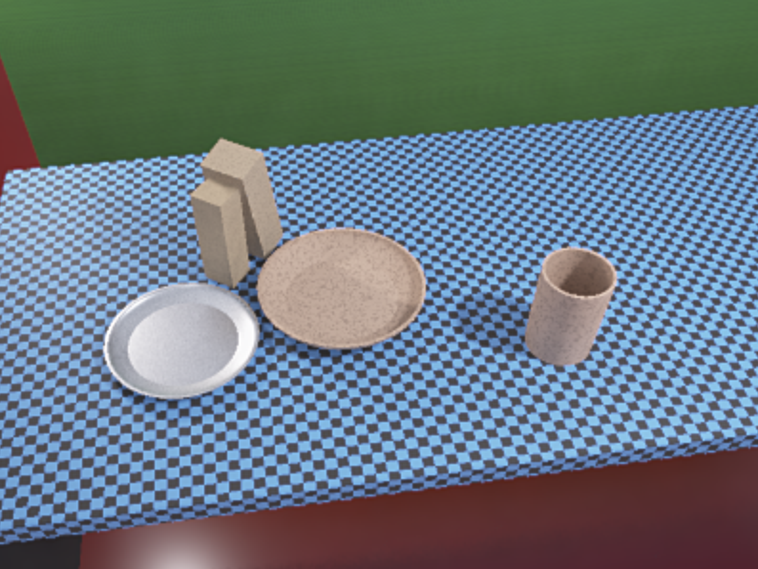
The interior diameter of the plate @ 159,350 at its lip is 17 cm.
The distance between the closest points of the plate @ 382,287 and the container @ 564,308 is 12 cm.
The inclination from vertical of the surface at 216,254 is 0 degrees.
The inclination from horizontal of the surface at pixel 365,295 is 0 degrees.
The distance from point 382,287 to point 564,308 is 23 cm.
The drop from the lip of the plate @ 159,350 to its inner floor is 1 cm.
